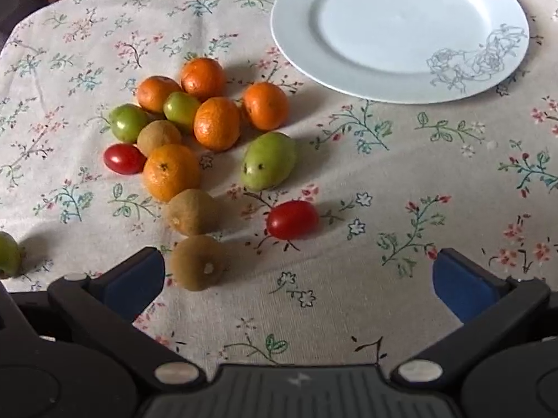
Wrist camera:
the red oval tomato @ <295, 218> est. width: 0.028 metres
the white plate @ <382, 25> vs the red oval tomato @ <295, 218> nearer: the red oval tomato
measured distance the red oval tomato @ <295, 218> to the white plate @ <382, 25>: 0.179 metres
